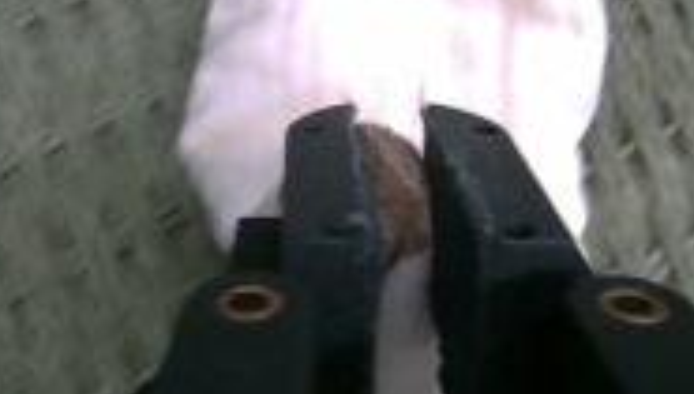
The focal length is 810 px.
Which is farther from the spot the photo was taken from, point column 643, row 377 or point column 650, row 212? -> The more distant is point column 650, row 212.
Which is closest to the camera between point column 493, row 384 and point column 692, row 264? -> That's point column 493, row 384.
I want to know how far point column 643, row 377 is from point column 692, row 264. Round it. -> They're about 0.11 meters apart.
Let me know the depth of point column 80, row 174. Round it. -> It's about 0.16 meters away.
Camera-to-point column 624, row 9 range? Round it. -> Its depth is about 0.17 meters.
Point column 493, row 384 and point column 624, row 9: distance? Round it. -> Somewhere around 0.11 meters.
